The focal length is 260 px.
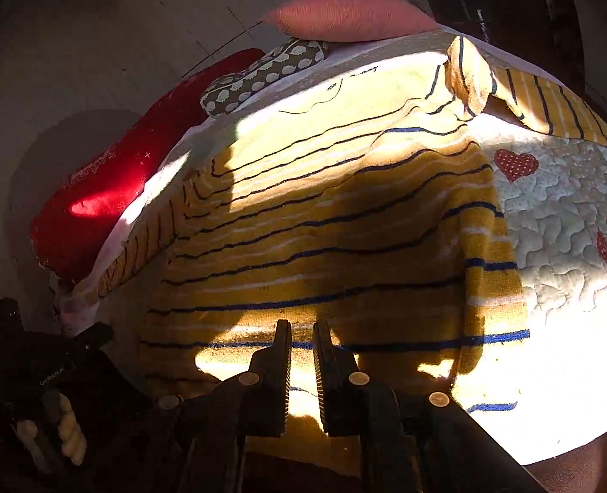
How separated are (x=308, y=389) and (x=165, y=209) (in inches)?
19.87

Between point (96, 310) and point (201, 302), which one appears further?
point (96, 310)

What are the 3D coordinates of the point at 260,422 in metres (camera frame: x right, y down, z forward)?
(-0.012, 0.051, 0.062)

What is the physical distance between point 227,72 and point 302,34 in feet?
1.938

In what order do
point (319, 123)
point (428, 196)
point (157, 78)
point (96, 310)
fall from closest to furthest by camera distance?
point (428, 196)
point (319, 123)
point (96, 310)
point (157, 78)

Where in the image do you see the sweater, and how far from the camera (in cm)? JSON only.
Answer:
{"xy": [325, 230], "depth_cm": 22.6}

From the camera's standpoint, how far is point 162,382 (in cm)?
22.4

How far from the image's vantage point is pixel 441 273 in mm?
151

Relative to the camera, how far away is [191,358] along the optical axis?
222 mm

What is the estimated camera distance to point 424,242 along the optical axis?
0.562ft

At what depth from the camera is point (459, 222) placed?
154 mm

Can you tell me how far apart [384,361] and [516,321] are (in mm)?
87

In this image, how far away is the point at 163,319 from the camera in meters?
0.273

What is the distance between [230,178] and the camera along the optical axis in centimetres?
39.9

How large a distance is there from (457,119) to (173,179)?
25.05 inches

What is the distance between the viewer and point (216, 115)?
0.707m

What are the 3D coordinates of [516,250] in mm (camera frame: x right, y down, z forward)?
(153, 0, 143)
